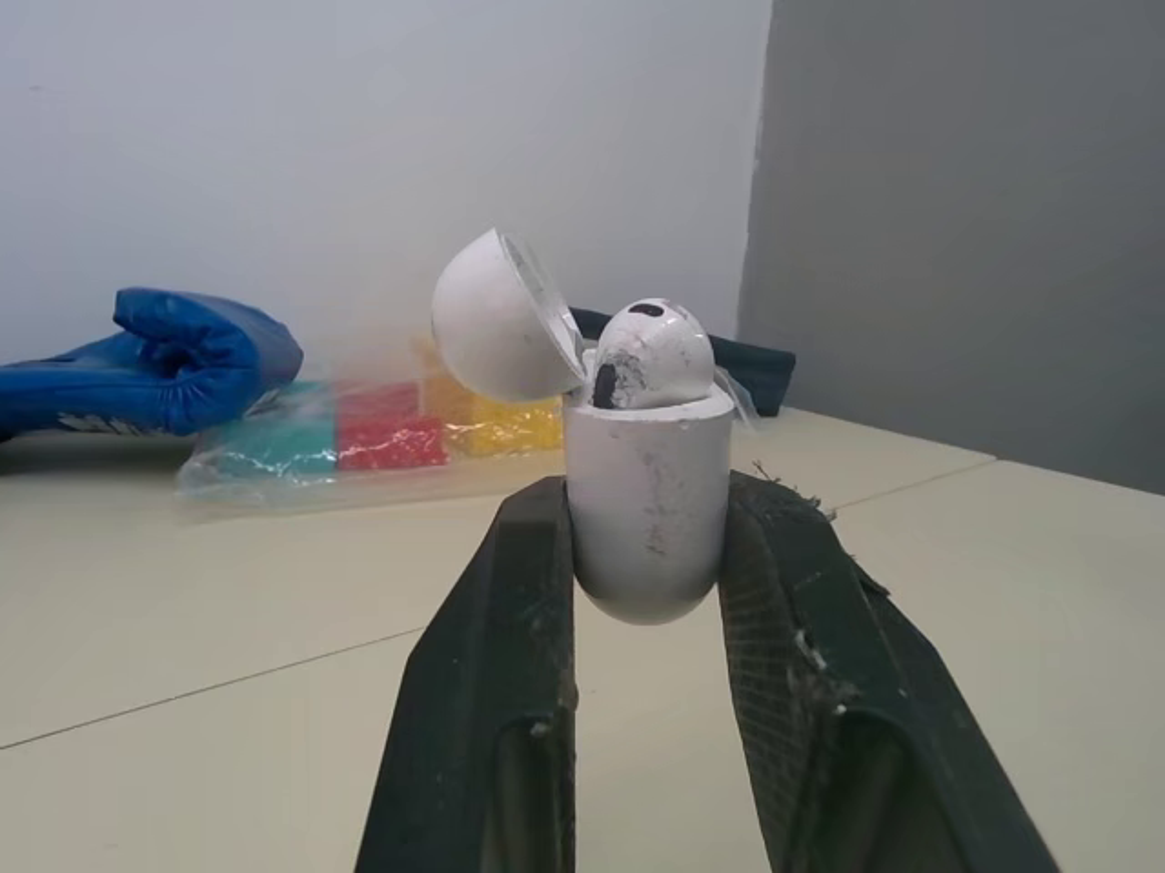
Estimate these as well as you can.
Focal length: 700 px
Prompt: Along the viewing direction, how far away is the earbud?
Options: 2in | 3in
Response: 3in

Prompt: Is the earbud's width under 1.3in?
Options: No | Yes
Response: Yes

